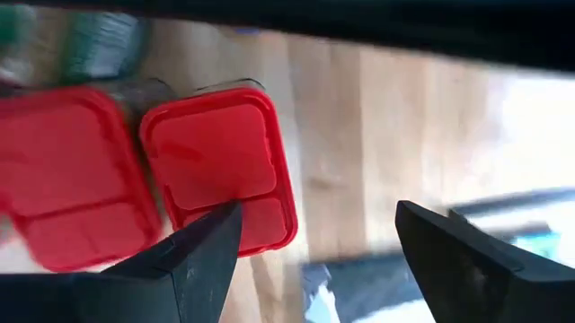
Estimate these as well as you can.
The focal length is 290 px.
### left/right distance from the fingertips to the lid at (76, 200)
Left 8.8 centimeters.

